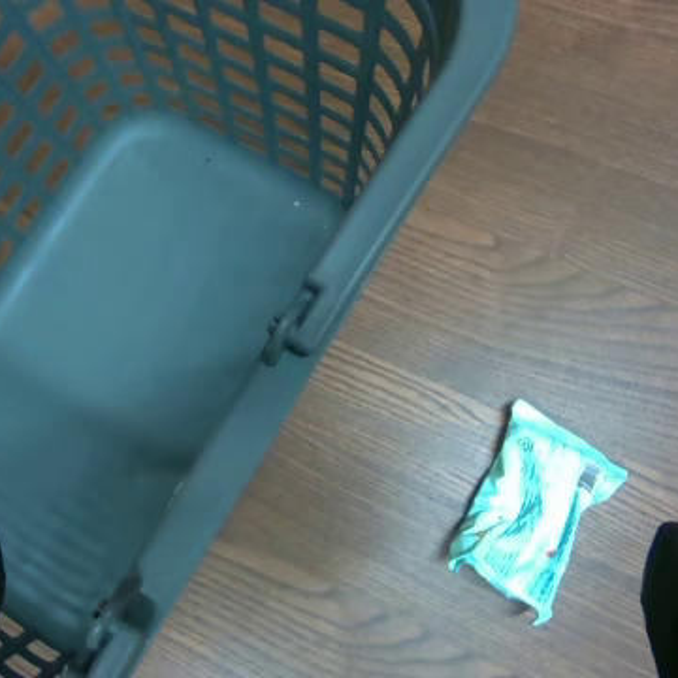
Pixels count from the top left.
hmm, the basket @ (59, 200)... left of my hand or right? Return JSON.
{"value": "left"}
How far ahead of the fingertips is the teal packet, measured along the gripper's pointing direction (cm)? Return JSON.
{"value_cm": 25.3}
How far forward of the tool tip is the basket, along the tool axis (cm)? Return JSON.
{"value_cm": 39.6}
My fingers vs the teal packet: how far apart, left to right (cm)? Return JSON. Positive means right.
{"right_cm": 16.1}
